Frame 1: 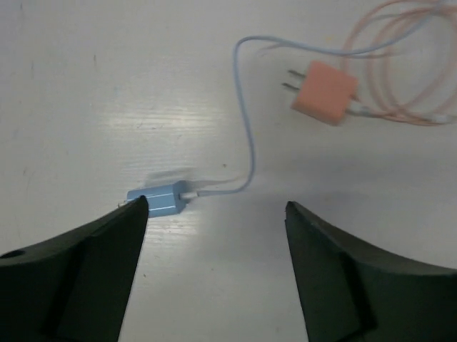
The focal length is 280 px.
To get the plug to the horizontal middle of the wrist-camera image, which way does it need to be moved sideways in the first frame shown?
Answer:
left
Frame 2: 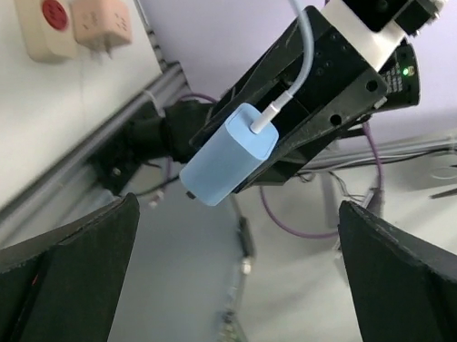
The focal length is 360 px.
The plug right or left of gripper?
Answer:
left
